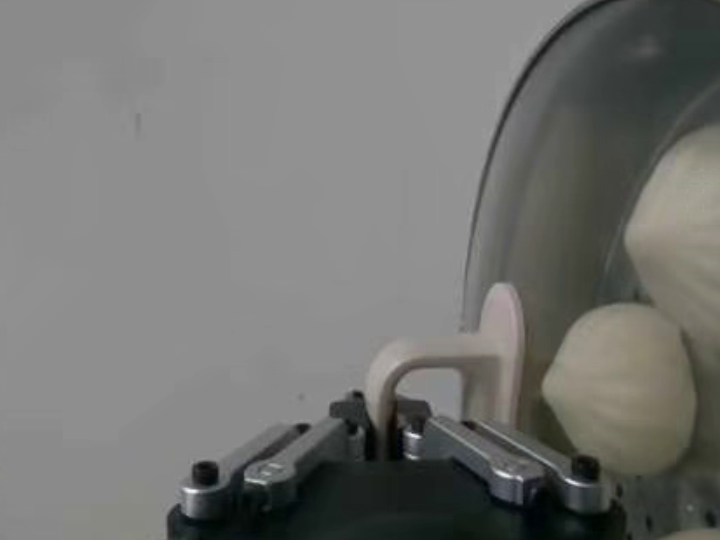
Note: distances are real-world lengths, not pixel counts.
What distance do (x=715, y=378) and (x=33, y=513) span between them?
1.742 ft

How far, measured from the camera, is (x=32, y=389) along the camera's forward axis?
480 millimetres

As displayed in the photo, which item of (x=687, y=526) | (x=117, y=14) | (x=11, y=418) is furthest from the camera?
(x=11, y=418)

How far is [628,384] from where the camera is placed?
24.1cm

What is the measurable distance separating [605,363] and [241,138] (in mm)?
328

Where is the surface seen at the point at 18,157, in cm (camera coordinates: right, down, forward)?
(-27.9, -9.1, 45.7)

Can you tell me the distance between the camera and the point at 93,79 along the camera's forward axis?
45.2 cm

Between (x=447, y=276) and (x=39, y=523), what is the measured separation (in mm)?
418

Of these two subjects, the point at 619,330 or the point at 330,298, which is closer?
the point at 619,330

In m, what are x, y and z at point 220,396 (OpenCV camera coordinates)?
(-0.120, 0.108, 0.486)

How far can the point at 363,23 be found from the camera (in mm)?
455

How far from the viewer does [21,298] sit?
47.1 cm

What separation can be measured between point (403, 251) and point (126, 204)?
0.759 feet

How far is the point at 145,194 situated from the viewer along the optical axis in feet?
1.520

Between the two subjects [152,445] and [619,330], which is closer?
[619,330]

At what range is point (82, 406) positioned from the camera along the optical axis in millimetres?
483

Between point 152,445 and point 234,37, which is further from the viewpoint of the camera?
point 152,445

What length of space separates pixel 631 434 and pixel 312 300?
28.9 centimetres

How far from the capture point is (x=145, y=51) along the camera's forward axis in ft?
1.475

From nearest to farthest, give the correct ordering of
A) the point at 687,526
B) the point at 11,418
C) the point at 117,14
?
1. the point at 687,526
2. the point at 117,14
3. the point at 11,418

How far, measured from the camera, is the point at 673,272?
0.190 metres

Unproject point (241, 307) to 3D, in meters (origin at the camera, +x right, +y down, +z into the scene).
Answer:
(-0.100, 0.031, 0.478)
